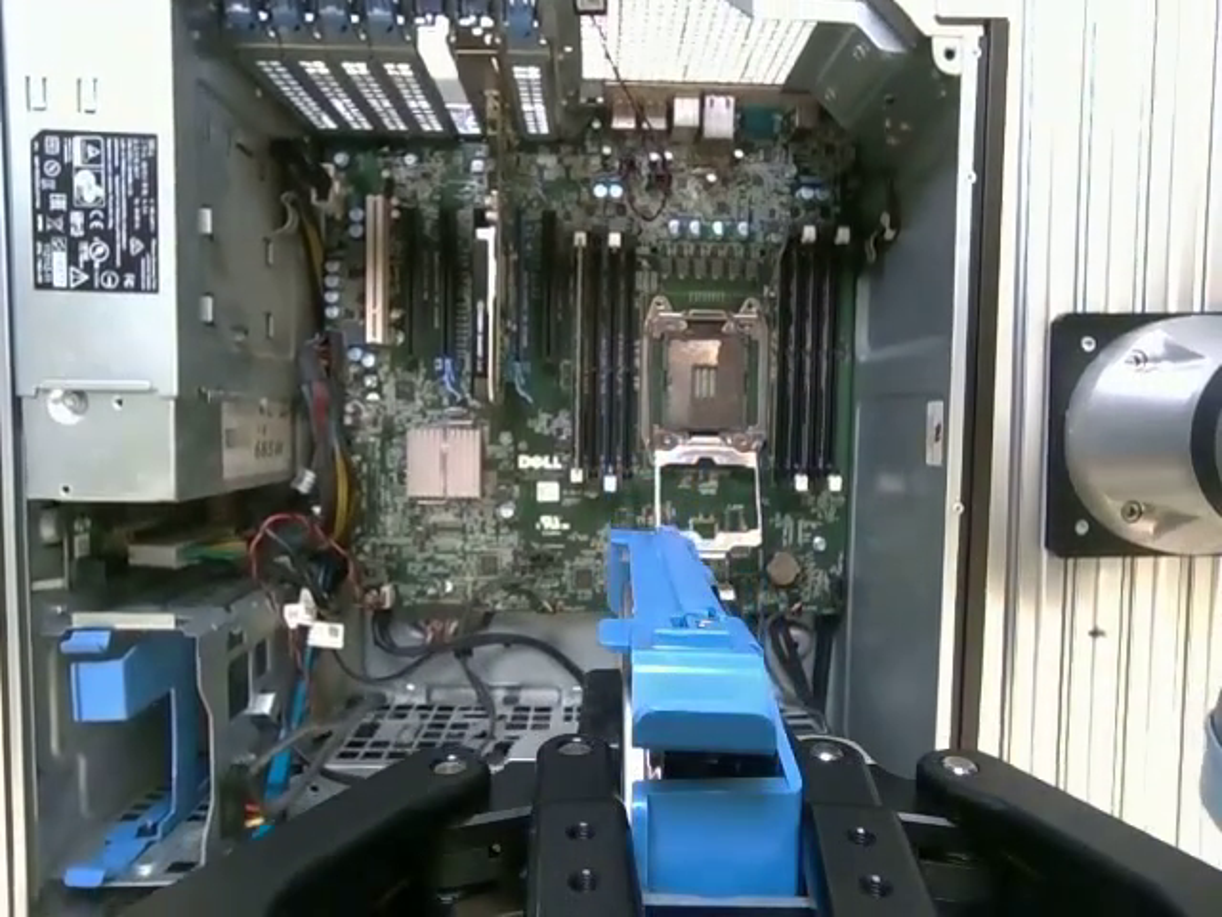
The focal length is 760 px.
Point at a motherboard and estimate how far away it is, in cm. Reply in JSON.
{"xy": [596, 333], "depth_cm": 46.2}
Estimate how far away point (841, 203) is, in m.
0.461
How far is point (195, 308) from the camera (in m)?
0.328
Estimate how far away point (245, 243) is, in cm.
37.4
